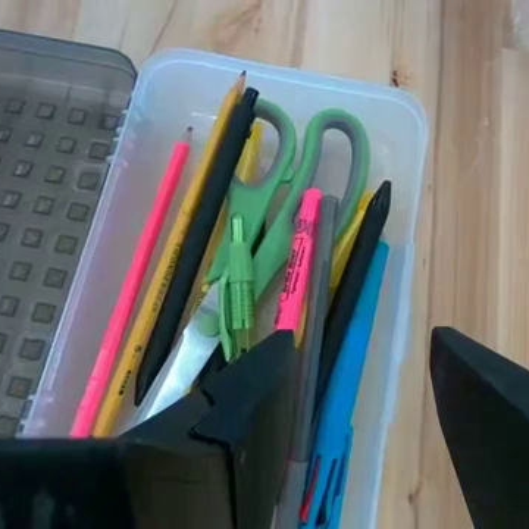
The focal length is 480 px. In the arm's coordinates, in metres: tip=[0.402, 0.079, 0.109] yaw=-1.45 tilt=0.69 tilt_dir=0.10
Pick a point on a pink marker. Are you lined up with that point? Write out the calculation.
Pink marker: pixel (307, 221)
Spot straight below the gripper: (344, 390)
Error right in the picture ≈ -0.016 m
Error up in the picture ≈ 0.069 m
Picture right, in the arm's axes = (cos(yaw), sin(yaw)) = (cos(-1.45), sin(-1.45)) = (0.121, -0.993)
Picture up, in the arm's axes = (-sin(yaw), cos(yaw)) = (0.993, 0.121)
Move = error right × picture right + error up × picture up = -0.016 × (0.121, -0.993) + 0.069 × (0.993, 0.121) = (0.067, 0.024) m
Goal = tip + move = (0.402, 0.079) + (0.067, 0.024) = (0.469, 0.103) m
Distance to move = √(0.067² + 0.024²) = 0.071 m
Lined up (within 0.02 m)? 0.071 ≥ 0.02, so no
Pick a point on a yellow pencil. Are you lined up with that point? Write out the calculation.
Yellow pencil: pixel (131, 357)
Spot straight below the gripper: (344, 390)
Error right in the picture ≈ -0.090 m
Error up in the picture ≈ 0.013 m
Picture right, in the arm's axes = (cos(yaw), sin(yaw)) = (cos(-1.45), sin(-1.45)) = (0.121, -0.993)
Picture up, in the arm's axes = (-sin(yaw), cos(yaw)) = (0.993, 0.121)
Move = error right × picture right + error up × picture up = -0.090 × (0.121, -0.993) + 0.013 × (0.993, 0.121) = (0.002, 0.091) m
Goal = tip + move = (0.402, 0.079) + (0.002, 0.091) = (0.404, 0.170) m
Distance to move = √(0.002² + 0.091²) = 0.091 m
Lined up (within 0.02 m)? 0.091 ≥ 0.02, so no
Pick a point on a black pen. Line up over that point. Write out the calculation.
Black pen: pixel (187, 271)
Spot straight below the gripper: (344, 390)
Error right in the picture ≈ -0.068 m
Error up in the picture ≈ 0.049 m
Picture right, in the arm's axes = (cos(yaw), sin(yaw)) = (cos(-1.45), sin(-1.45)) = (0.121, -0.993)
Picture up, in the arm's axes = (-sin(yaw), cos(yaw)) = (0.993, 0.121)
Move = error right × picture right + error up × picture up = -0.068 × (0.121, -0.993) + 0.049 × (0.993, 0.121) = (0.040, 0.073) m
Goal = tip + move = (0.402, 0.079) + (0.040, 0.073) = (0.442, 0.152) m
Distance to move = √(0.040² + 0.073²) = 0.083 m
Lined up to begin with (within 0.02 m)? 0.083 ≥ 0.02, so no
